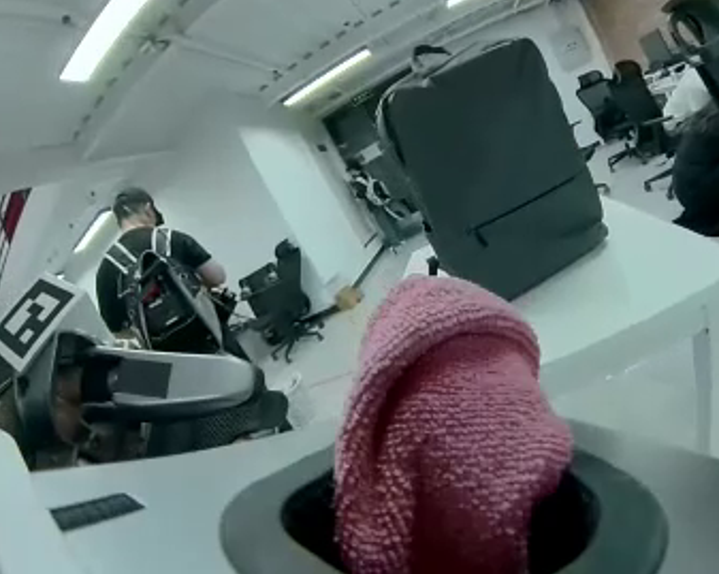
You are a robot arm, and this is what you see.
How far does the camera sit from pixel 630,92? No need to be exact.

1.7 metres

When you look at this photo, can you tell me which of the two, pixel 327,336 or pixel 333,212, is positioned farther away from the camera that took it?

Pixel 333,212

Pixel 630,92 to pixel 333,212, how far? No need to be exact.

4.0 metres

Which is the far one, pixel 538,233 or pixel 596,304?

Pixel 538,233

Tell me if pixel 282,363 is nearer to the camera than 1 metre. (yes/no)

No

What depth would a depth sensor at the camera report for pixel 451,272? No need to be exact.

0.5 metres

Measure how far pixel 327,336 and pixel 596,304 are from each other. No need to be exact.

3.2 metres

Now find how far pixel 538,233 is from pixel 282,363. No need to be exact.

3.3 metres

